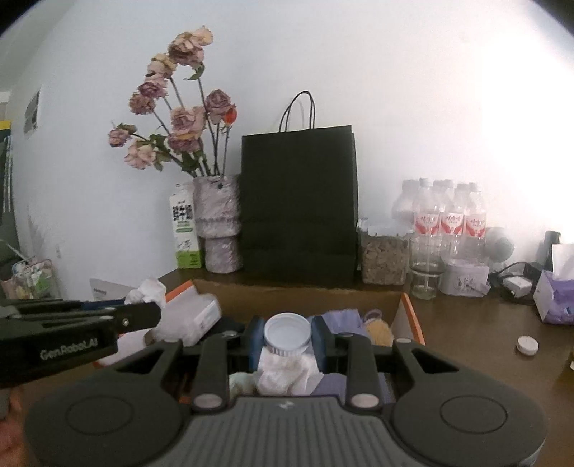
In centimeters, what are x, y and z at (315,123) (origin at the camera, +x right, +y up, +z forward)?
(6.9, 33.2, 58.9)

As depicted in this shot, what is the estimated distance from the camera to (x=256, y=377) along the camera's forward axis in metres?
0.230

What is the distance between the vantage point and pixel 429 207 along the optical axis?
534 millimetres

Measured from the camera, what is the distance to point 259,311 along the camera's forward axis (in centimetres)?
39.9

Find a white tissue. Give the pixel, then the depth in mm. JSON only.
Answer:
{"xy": [283, 370], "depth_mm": 232}

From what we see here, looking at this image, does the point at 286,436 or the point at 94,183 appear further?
the point at 94,183

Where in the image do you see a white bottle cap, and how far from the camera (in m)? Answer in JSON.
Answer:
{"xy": [287, 332], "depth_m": 0.141}

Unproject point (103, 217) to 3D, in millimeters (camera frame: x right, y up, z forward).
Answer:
(-785, 178, 931)

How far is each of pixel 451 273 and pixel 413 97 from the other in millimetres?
412

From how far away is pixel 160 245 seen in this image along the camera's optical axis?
859 mm

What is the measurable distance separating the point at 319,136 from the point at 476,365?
0.490 meters

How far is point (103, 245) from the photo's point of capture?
38.55 inches

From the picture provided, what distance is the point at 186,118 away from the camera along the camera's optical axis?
46.1cm

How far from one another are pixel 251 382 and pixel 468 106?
708 millimetres

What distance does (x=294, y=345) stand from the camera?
0.443 feet

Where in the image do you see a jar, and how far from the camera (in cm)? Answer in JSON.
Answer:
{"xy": [384, 259], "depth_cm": 52.6}

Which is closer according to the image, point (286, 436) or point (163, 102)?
point (286, 436)

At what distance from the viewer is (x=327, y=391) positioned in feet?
0.742

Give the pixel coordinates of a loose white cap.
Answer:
[526,346]

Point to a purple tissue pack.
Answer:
(556, 302)

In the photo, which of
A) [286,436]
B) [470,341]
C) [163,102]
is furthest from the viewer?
[163,102]

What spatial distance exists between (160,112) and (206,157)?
1.098ft
